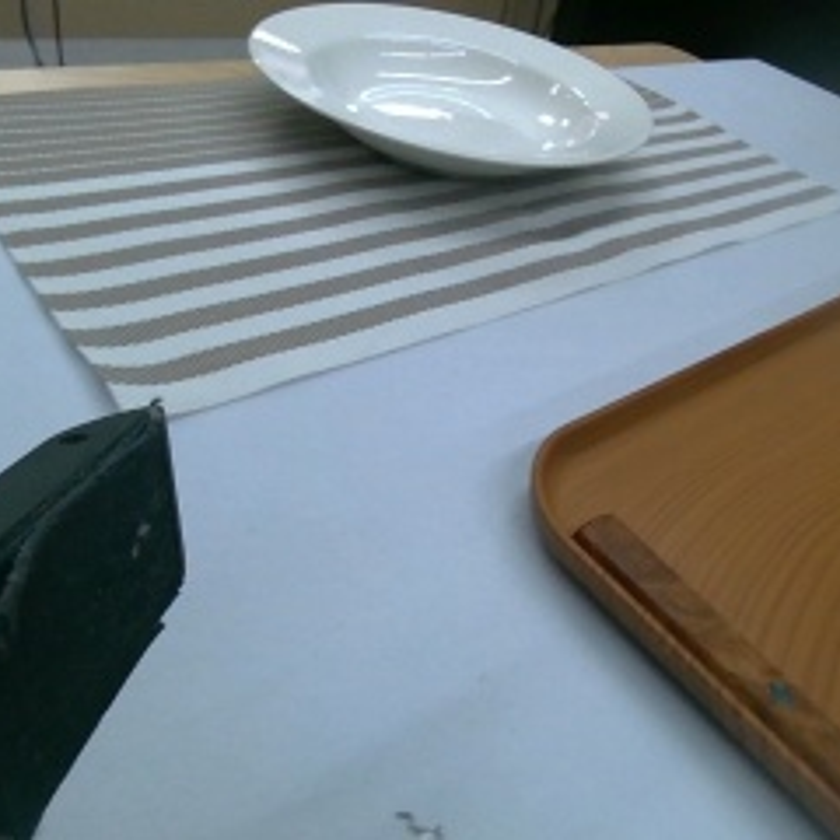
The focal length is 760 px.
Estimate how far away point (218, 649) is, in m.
0.17
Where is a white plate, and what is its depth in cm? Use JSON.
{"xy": [449, 89], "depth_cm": 44.7}
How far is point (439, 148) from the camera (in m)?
0.33
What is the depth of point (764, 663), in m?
0.18
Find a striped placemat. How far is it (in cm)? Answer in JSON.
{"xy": [243, 253], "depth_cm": 29.0}
